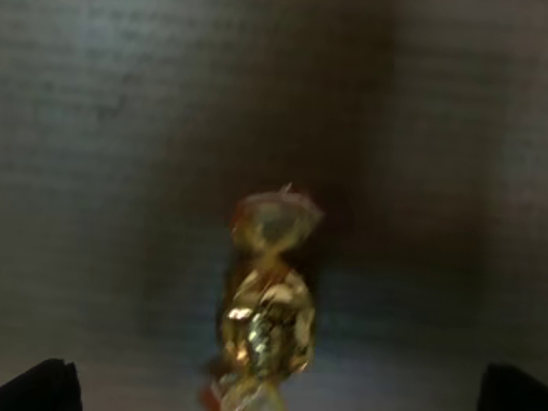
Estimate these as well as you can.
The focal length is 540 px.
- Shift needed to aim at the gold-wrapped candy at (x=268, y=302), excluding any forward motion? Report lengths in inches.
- Left: 0.2 in; up: 0.2 in
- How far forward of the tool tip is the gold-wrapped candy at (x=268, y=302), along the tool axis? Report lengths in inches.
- 0.5 in
